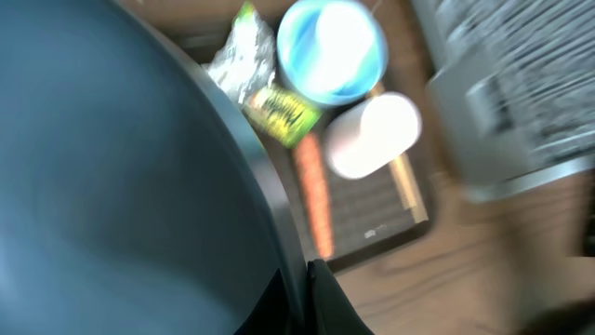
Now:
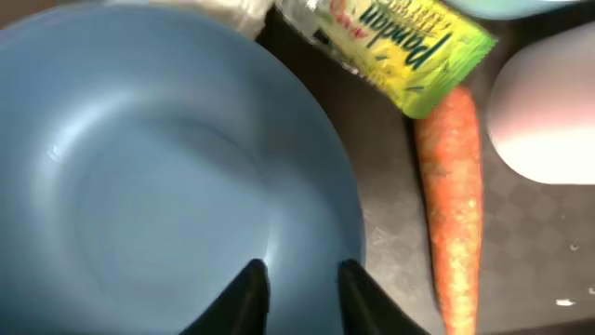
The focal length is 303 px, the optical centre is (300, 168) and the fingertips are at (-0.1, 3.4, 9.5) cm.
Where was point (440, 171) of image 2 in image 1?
[304, 170]
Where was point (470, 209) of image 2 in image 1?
[320, 186]
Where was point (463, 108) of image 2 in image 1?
[311, 141]
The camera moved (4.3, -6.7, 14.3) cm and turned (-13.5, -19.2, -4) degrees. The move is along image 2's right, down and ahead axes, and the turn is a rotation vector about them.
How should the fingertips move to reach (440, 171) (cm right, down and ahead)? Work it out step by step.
Match in image 1: (304, 170)
Lens distortion: small
Without the rotation = (304, 170) rotated by (13.5, 19.2, 4) degrees = (415, 99)
Shift in y = 99 − 171 = -72 px
Pixels from centre = 99 − 168 = -69 px
Depth = (focal length × move down − pixels from centre × move ahead) ÷ shift = (303 × (-6.7) − (-69) × 14.3) ÷ (-72) = (-2030.1 − (-986.7)) ÷ (-72) = -1043.4 ÷ (-72) = 14.5 cm
Right of the camera = (x − centre x) × depth ÷ focal length = (440 − 300) × 14.5 ÷ 303 = 6.7 cm
Down from the camera = (y − centre y) × depth ÷ focal length = (171 − 168) × 14.5 ÷ 303 = 0.1 cm
Offset = (right, down, depth) − fingertips = (6.7, 0.1, 14.5) − (-0.1, 3.4, 9.5) = (6.8, -3.3, 5.0) cm
Between the fingers? no
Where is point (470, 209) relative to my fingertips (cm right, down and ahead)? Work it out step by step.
Match in image 1: (320, 186)
Lens distortion: small
Without the rotation = (320, 186) rotated by (13.5, 19.2, 4) degrees = (431, 117)
Shift in y = 117 − 209 = -92 px
Pixels from centre = 117 − 168 = -51 px
Depth = (focal length × move down − pixels from centre × move ahead) ÷ shift = (303 × (-6.7) − (-51) × 14.3) ÷ (-92) = (-2030.1 − (-729.3)) ÷ (-92) = -1300.8 ÷ (-92) = 14.1 cm
Right of the camera = (x − centre x) × depth ÷ focal length = (470 − 300) × 14.1 ÷ 303 = 7.9 cm
Down from the camera = (y − centre y) × depth ÷ focal length = (209 − 168) × 14.1 ÷ 303 = 1.9 cm
Offset = (right, down, depth) − fingertips = (7.9, 1.9, 14.1) − (-0.1, 3.4, 9.5) = (8.0, -1.5, 4.6) cm
Between the fingers? no
